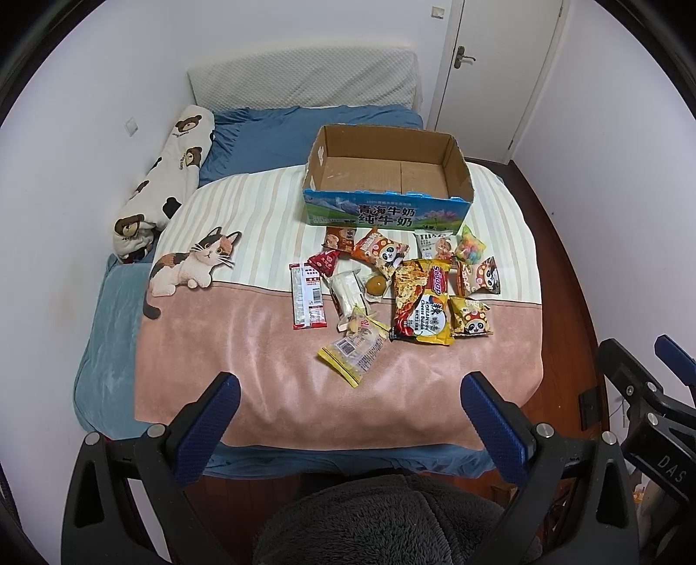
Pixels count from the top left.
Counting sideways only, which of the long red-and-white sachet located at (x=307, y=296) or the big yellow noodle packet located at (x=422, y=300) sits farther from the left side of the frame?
the big yellow noodle packet
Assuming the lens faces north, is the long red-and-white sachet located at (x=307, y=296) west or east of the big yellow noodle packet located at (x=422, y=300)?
west
